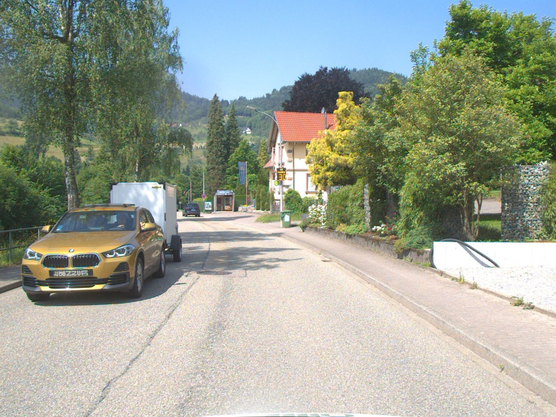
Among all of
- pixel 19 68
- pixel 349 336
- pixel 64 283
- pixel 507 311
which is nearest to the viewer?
pixel 349 336

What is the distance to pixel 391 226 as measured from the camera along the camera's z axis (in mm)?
16776

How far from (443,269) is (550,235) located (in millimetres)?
3418

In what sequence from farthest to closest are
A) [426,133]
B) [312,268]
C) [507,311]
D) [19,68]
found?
1. [19,68]
2. [312,268]
3. [426,133]
4. [507,311]

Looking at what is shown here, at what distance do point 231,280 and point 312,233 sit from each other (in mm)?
16503

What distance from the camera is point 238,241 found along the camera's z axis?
940 inches

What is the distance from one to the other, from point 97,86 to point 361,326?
15.9 m

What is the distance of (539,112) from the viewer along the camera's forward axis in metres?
20.9

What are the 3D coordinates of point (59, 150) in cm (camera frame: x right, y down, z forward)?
(-778, -196, 2001)

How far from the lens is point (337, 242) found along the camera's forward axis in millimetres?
21212

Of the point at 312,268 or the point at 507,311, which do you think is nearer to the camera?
the point at 507,311

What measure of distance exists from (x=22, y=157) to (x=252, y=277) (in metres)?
55.6

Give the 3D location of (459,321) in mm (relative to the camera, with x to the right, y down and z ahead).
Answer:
(2270, 1353, 7015)

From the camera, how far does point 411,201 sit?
14905mm

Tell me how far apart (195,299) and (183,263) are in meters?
5.92

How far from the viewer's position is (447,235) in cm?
1377

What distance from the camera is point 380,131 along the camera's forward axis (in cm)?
1670

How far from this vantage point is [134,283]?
367 inches

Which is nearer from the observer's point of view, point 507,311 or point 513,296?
point 507,311

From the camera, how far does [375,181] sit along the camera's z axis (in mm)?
18975

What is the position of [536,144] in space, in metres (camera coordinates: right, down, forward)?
(9.27, -2.18, 20.06)

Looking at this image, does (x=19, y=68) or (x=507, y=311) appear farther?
(x=19, y=68)

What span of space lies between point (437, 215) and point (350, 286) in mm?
4738
